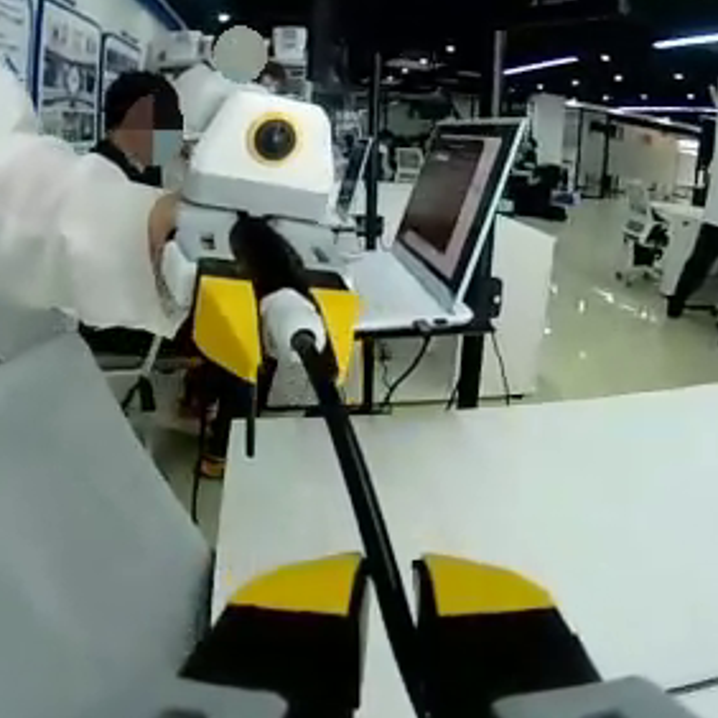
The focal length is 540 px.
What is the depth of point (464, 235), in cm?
65.6
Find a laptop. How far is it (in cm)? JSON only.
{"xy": [408, 283], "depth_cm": 74.7}
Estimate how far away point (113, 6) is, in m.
2.608
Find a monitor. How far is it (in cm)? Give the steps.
Position in the image: (464, 174)
Endpoints: (424, 282), (484, 119)
Size in pixels = √((484 − 424)² + (282 − 119)²) = 174 px
Physical size ≈ 23.8 cm
Depth = focal length × physical size / size in pixels = 540 × 23.8 / 174 = 73.9 cm
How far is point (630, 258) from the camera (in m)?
4.659
